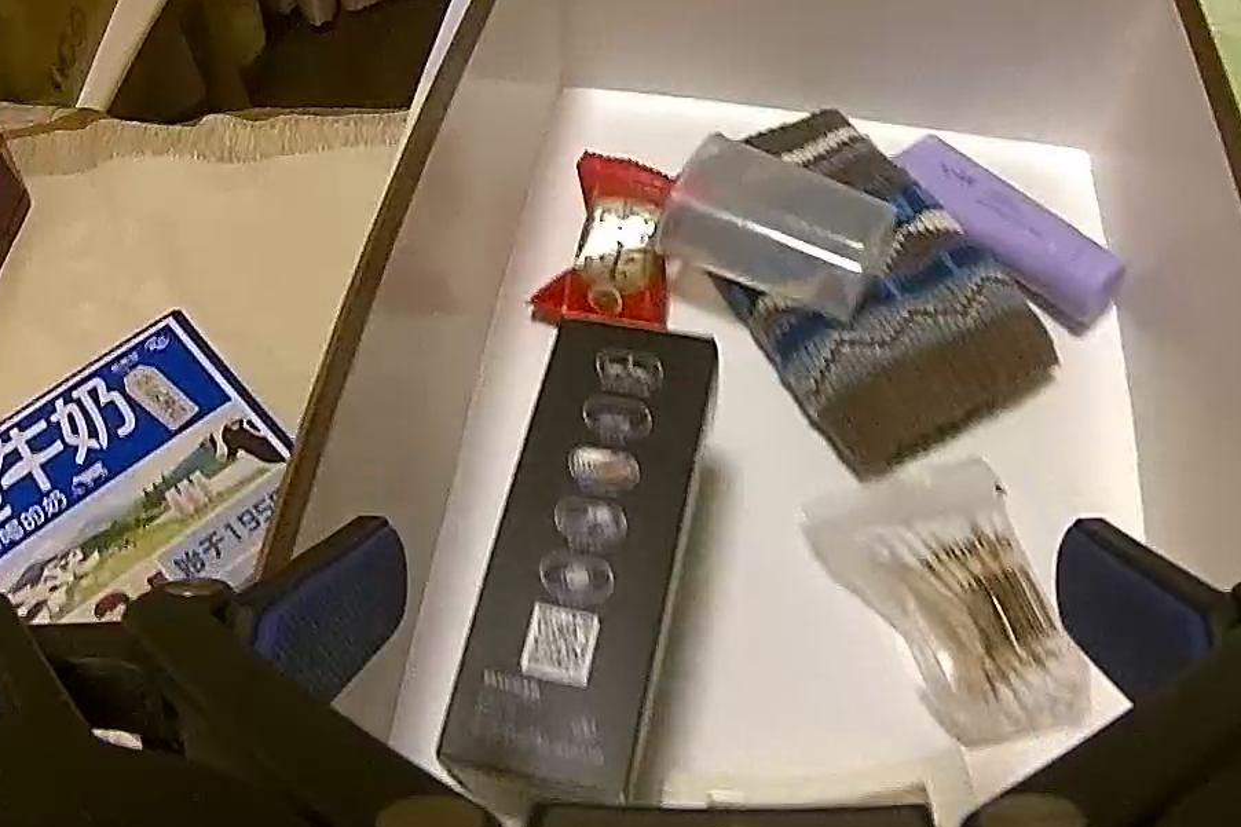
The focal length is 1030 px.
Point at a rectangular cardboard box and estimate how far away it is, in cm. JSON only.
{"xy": [549, 705], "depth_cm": 21.0}
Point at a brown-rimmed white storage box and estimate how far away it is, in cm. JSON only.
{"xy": [648, 10], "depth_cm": 40.3}
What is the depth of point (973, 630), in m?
0.281
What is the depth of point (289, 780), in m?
0.063
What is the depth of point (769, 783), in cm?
27.0
